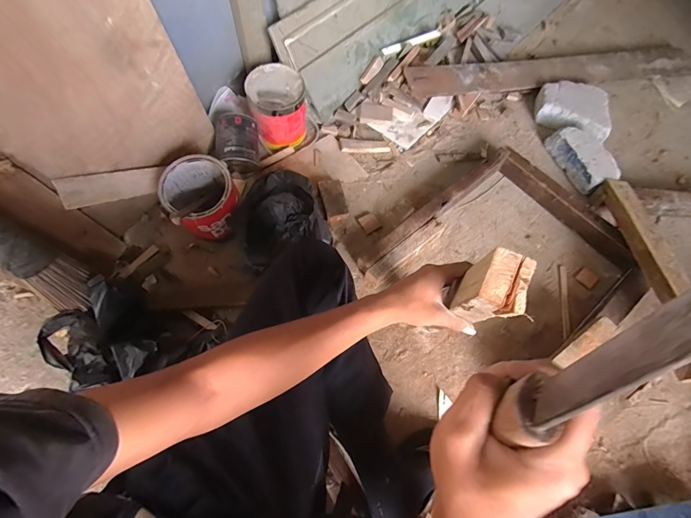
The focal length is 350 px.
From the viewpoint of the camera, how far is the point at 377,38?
1.090 metres

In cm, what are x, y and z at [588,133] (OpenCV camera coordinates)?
(71.8, -37.0, 102.6)

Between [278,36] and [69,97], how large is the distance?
0.510m

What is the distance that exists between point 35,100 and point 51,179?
5.64 inches

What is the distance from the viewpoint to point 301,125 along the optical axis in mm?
962

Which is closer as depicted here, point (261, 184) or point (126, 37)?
point (126, 37)

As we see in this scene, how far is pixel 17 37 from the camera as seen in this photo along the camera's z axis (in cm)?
55.8

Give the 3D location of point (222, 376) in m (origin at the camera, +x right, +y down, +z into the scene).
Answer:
(-0.125, 0.119, 0.352)

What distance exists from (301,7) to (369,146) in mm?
408

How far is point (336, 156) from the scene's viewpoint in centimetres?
98.5

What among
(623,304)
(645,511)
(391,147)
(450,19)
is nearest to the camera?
(645,511)

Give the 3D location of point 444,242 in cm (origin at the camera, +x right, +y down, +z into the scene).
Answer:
(25.7, -4.3, 90.2)

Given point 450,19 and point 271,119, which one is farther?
point 450,19

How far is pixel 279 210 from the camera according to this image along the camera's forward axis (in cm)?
84.3

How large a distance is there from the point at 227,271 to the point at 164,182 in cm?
23.8

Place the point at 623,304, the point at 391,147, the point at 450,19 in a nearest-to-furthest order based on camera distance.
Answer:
the point at 623,304 < the point at 391,147 < the point at 450,19

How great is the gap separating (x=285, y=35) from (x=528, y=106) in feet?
2.567

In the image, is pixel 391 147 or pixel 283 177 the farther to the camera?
pixel 391 147

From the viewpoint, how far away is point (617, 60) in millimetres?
1179

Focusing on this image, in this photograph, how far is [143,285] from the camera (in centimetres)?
83.3

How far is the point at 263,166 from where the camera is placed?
3.151 ft

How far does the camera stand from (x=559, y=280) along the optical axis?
87.7 centimetres

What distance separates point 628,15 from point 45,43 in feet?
6.260
